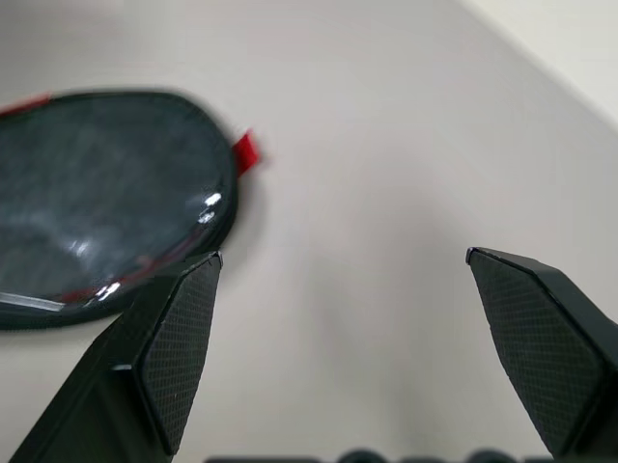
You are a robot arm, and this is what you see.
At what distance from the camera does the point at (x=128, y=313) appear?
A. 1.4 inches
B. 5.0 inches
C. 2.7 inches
C. 2.7 inches
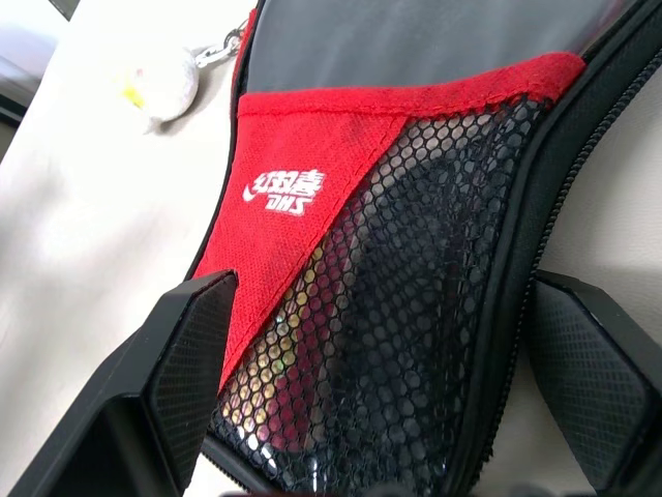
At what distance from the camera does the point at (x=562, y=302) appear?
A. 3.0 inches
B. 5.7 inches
A. 3.0 inches
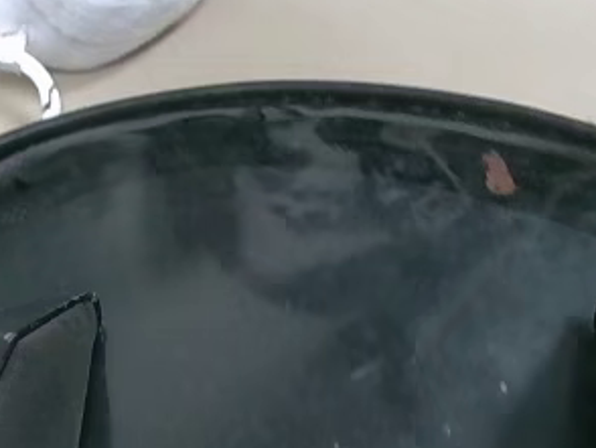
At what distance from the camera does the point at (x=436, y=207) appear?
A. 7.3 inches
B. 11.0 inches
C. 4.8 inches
C. 4.8 inches
